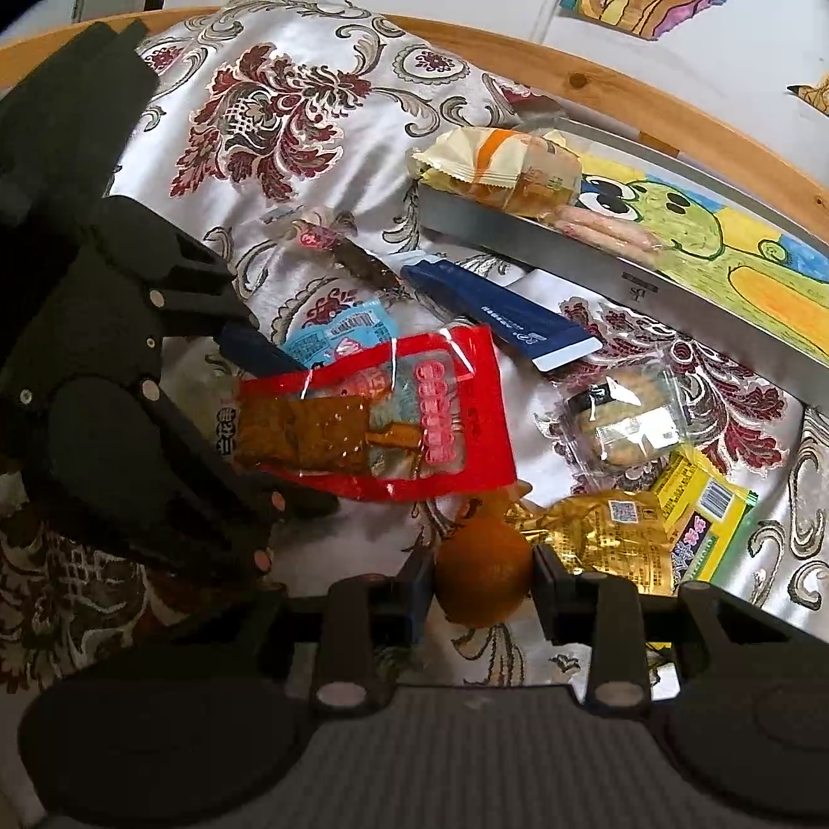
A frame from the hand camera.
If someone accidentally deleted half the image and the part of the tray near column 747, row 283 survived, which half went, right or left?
Left
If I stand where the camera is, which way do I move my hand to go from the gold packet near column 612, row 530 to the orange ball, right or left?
Left
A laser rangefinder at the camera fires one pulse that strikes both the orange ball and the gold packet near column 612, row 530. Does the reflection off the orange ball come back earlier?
Yes
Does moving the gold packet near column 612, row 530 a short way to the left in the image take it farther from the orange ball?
No
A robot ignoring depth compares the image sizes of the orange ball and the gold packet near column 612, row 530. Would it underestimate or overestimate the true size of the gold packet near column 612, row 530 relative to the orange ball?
Underestimate
